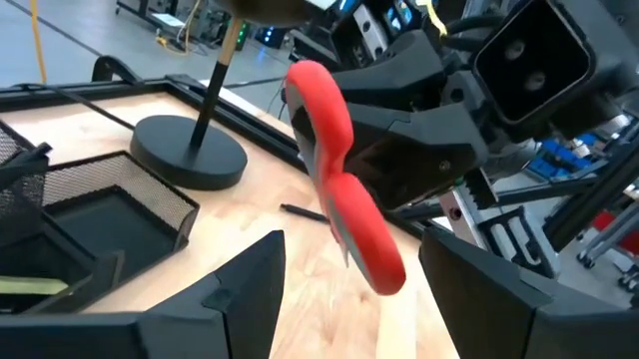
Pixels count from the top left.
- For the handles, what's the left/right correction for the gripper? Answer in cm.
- 0.5 cm left
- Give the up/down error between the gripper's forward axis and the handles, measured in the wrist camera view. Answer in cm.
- 2.7 cm up
